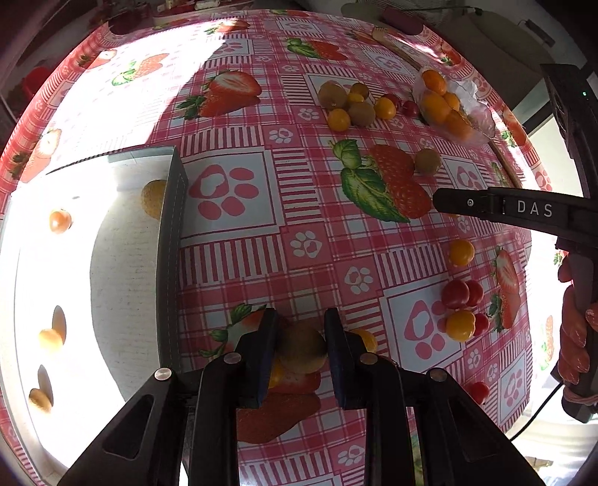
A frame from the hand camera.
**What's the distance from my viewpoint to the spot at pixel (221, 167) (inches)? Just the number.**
5.9

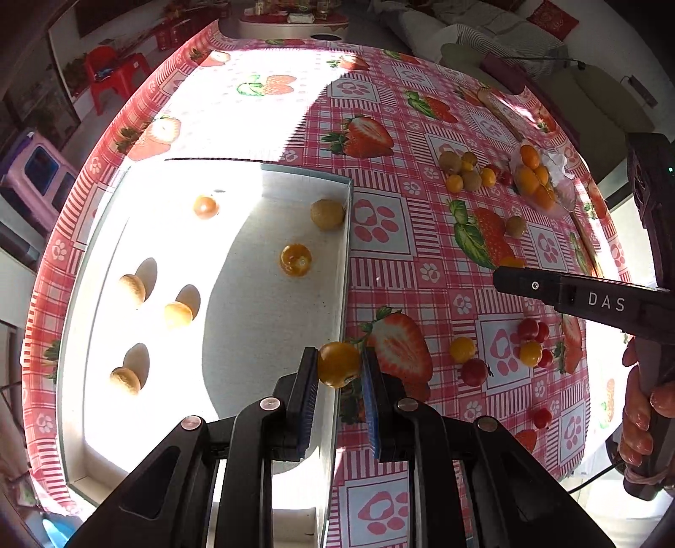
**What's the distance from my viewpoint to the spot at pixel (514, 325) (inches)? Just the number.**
8.4

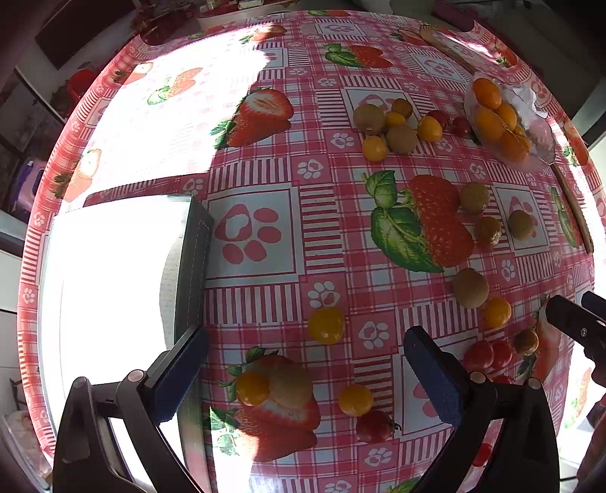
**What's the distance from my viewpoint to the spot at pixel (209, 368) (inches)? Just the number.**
5.3

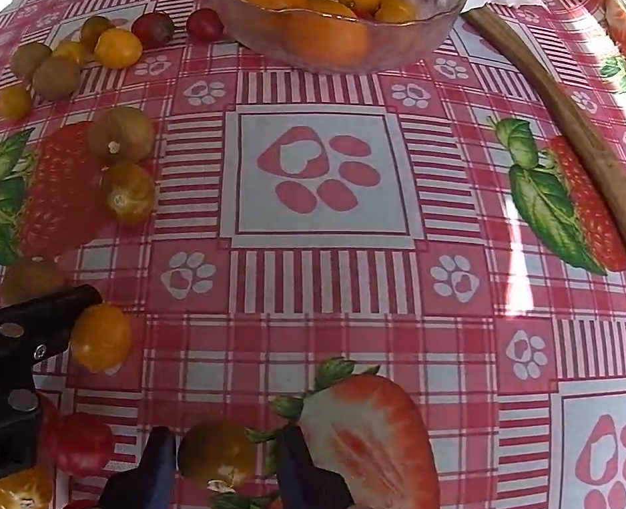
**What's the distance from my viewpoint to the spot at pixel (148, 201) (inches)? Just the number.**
5.6

